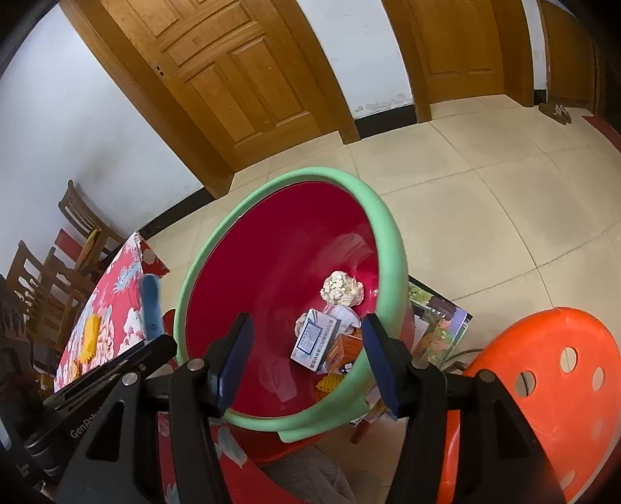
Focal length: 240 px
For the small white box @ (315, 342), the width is 5.6 cm.
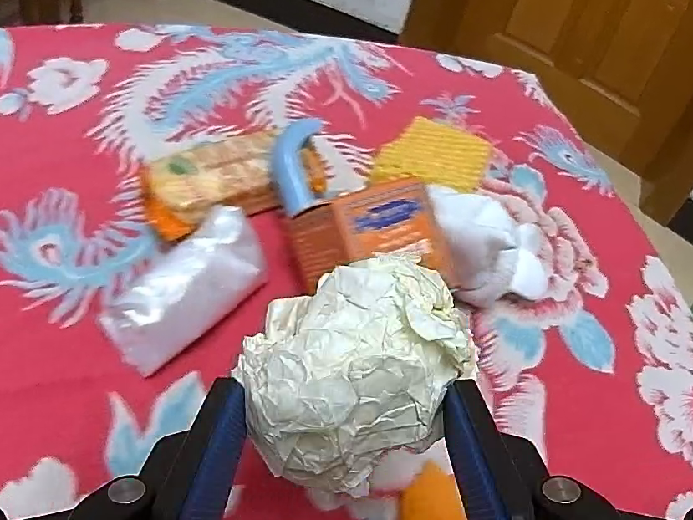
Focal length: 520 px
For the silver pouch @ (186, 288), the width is 3.4 cm.
